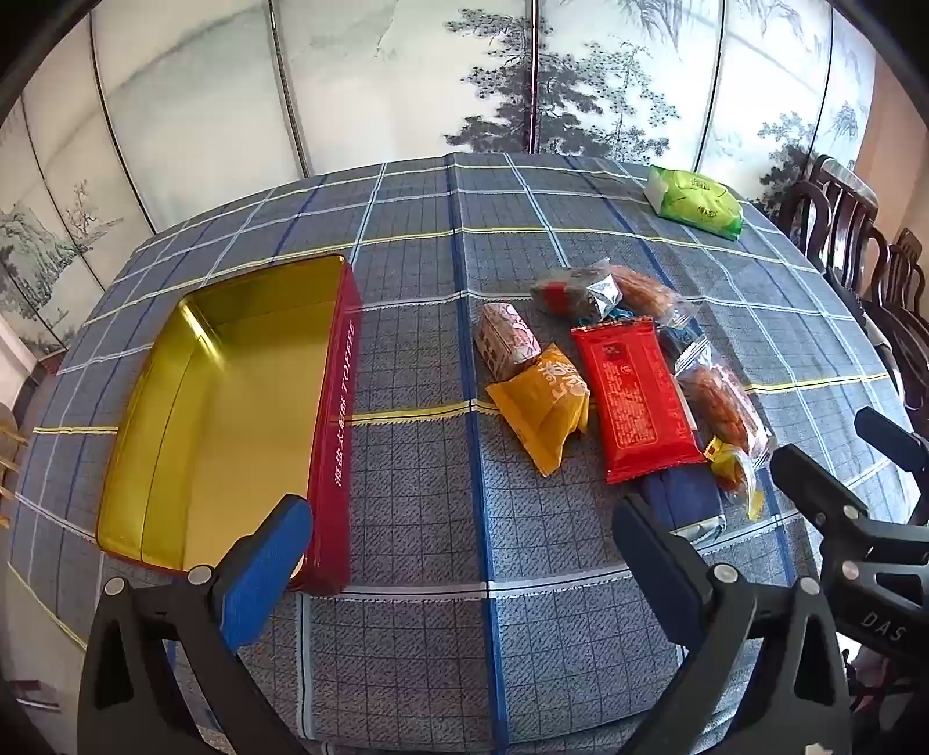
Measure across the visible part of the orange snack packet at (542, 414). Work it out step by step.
Actual size ≈ 5.0 cm
Edge pixels: (515, 432), (586, 385)
Size in pixels = √((586 − 515)² + (432 − 385)²) = 85 px
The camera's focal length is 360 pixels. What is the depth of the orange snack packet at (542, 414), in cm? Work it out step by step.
Depth = focal length × actual size ÷ size in pixels = 360 × 5.0 ÷ 85 = 21.2 cm
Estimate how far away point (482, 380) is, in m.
0.238
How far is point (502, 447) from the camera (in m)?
0.210
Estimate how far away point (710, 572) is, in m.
0.060
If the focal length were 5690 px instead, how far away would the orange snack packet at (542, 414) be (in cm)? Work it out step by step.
Depth = focal length × actual size ÷ size in pixels = 5690 × 5.0 ÷ 85 = 334.7 cm
